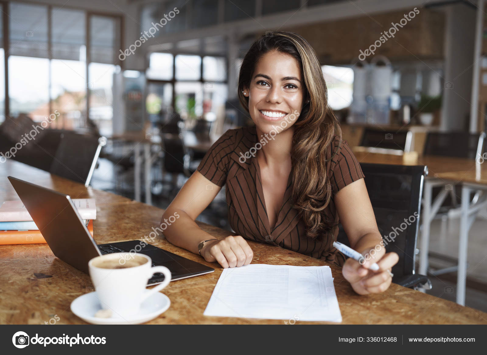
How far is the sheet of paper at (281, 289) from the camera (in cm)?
81.2
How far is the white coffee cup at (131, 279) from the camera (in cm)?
66.7
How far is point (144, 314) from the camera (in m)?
0.694
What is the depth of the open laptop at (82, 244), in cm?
86.2
